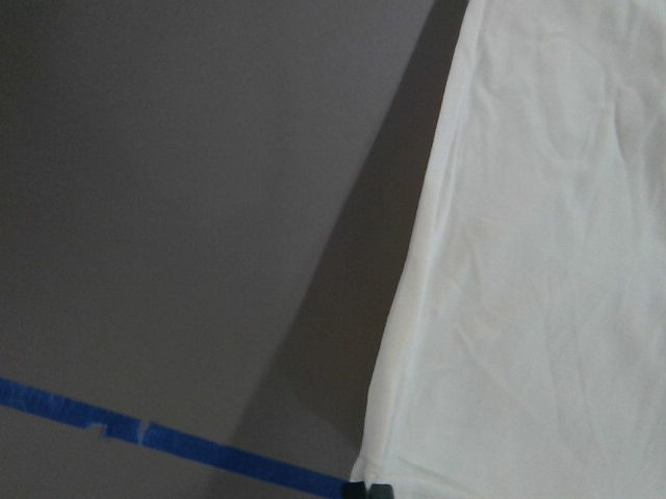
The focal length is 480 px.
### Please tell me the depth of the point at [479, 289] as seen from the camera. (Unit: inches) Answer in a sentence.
The point at [479, 289] has a depth from the camera of 9.0 in.

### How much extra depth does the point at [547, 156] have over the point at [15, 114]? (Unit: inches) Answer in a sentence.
The distance from the camera to the point at [547, 156] exceeds that to the point at [15, 114] by 2.2 in.

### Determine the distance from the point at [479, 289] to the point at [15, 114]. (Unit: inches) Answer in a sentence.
The vector from the point at [479, 289] to the point at [15, 114] has a length of 8.1 in.

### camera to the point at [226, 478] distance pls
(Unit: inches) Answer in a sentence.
Relative to the camera, the point at [226, 478] sits at a depth of 8.0 in.

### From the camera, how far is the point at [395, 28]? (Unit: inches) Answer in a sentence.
The point at [395, 28] has a depth from the camera of 8.4 in.

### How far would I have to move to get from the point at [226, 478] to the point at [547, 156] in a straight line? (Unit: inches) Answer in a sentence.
The segment joining the point at [226, 478] and the point at [547, 156] has a length of 8.2 in.

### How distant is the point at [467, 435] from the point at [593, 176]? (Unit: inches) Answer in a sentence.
The Euclidean distance from the point at [593, 176] to the point at [467, 435] measures 5.6 in.

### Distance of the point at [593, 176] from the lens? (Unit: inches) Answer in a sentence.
The camera is separated from the point at [593, 176] by 9.5 in.

